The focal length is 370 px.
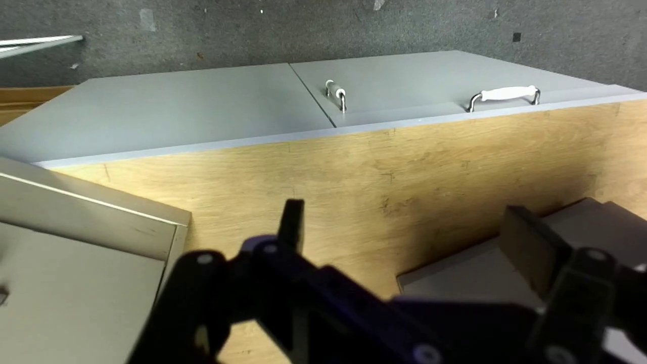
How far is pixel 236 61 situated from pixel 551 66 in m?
1.178

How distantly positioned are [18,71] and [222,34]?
56.7cm

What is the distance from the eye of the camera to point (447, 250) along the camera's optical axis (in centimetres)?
65.4

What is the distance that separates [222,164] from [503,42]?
1.250 meters

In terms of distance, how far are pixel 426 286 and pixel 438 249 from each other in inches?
2.74

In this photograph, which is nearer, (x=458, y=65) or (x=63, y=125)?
(x=63, y=125)

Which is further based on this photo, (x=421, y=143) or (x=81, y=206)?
(x=421, y=143)

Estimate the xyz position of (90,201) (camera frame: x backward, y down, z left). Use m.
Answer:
(-0.409, 0.020, 0.259)

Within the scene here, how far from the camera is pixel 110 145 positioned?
1.610 feet

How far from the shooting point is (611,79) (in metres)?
1.521

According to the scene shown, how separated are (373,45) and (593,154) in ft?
2.553

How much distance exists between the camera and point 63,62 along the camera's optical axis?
3.441 ft

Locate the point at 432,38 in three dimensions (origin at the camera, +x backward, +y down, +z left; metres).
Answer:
(-1.263, -0.496, -0.365)

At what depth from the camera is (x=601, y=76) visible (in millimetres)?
1504

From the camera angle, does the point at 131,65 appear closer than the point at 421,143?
No

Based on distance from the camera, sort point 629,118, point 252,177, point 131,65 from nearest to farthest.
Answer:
point 252,177 < point 629,118 < point 131,65

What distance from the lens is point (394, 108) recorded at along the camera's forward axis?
611 millimetres

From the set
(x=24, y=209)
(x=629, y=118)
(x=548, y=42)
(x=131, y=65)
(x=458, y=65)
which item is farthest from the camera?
(x=548, y=42)

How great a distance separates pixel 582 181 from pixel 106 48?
1.208 meters

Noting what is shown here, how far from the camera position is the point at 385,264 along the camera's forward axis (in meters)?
0.631

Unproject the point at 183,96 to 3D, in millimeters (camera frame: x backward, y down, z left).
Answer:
(-710, -167, 272)

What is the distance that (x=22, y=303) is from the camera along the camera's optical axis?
1.164ft

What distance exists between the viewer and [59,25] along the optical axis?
1.007 meters
